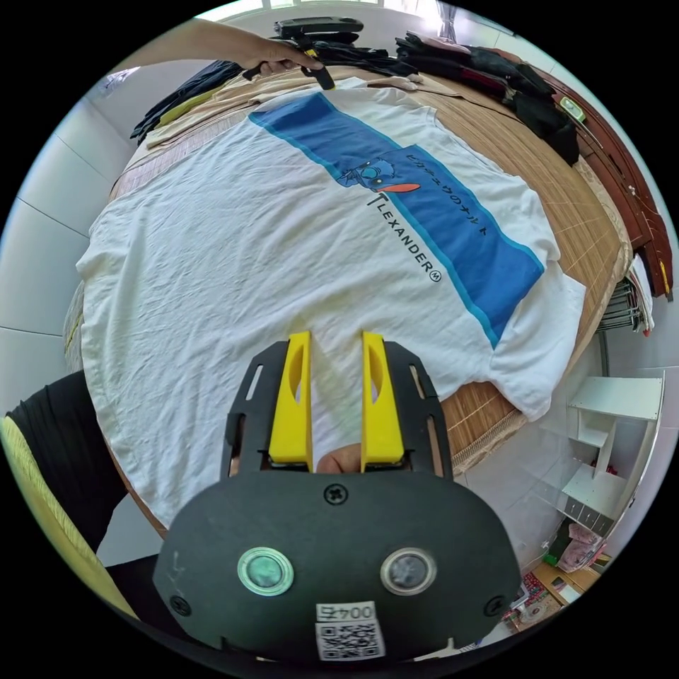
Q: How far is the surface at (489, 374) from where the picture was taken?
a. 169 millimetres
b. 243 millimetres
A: a. 169 millimetres
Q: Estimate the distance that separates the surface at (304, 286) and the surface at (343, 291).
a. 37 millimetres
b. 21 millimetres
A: a. 37 millimetres
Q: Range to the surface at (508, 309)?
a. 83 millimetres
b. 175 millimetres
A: b. 175 millimetres
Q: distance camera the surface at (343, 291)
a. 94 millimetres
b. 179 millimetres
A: b. 179 millimetres
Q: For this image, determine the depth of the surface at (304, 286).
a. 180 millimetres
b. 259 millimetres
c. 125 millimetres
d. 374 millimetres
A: a. 180 millimetres
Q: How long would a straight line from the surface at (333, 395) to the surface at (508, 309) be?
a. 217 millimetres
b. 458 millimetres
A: a. 217 millimetres
